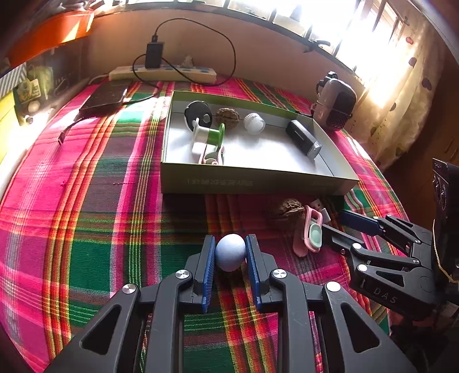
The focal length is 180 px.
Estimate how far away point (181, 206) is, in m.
0.14
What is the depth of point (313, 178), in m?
0.17
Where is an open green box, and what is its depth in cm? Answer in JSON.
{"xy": [252, 180], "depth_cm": 15.1}
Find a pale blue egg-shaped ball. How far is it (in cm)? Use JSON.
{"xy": [229, 254], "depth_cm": 10.8}
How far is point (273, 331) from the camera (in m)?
0.10
